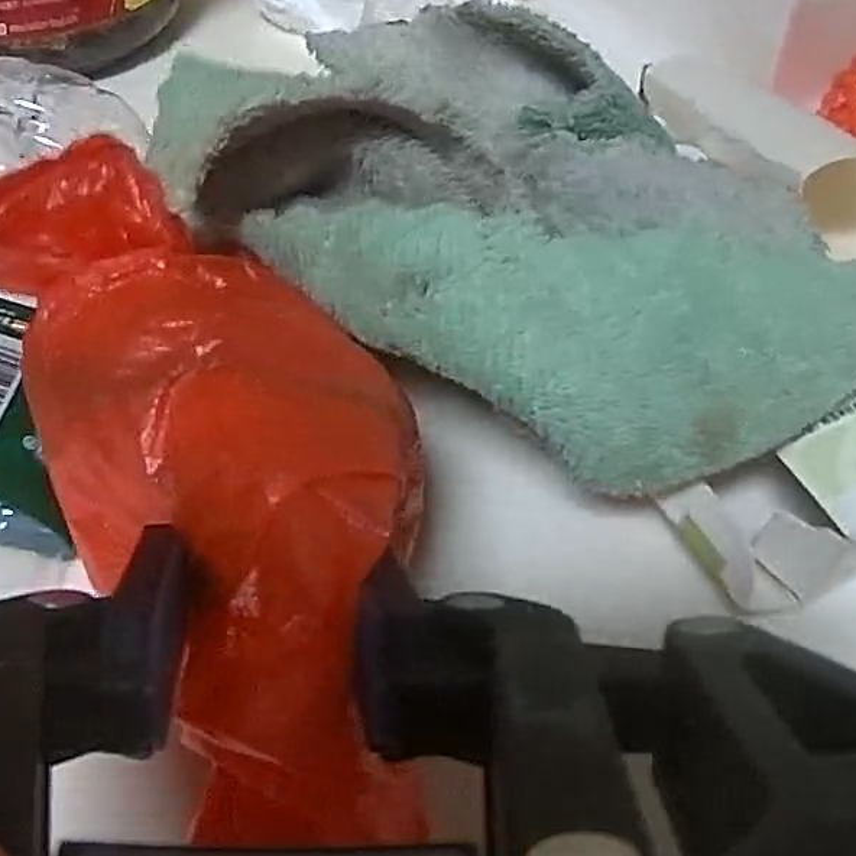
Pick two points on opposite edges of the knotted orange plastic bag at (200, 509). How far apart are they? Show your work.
Real size ≈ 5.6 cm
Edge pixels: (80, 560), (415, 419)
Size in the image = √((415 − 80)² + (560 − 419)²) = 363 px
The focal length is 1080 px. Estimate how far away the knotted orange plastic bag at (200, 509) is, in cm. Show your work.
Distance = focal length × real size ÷ size in the image = 1080 × 5.6 ÷ 363 = 16.7 cm
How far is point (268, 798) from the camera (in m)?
0.127
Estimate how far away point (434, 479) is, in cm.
23.3
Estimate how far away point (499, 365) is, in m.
0.194
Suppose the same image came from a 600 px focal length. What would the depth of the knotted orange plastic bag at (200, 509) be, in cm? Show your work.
Distance = focal length × real size ÷ size in the image = 600 × 5.6 ÷ 363 = 9.3 cm
